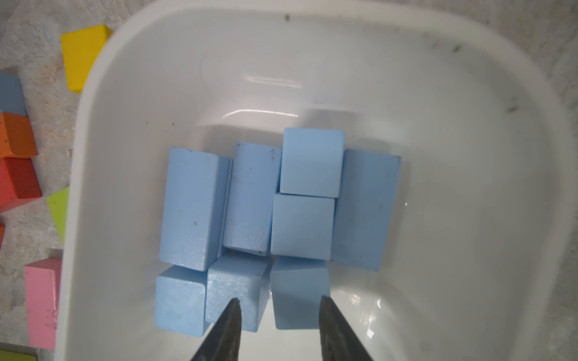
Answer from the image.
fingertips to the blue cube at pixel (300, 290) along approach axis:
1.1 centimeters.
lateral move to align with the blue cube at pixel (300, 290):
Right by 1.0 centimeters.
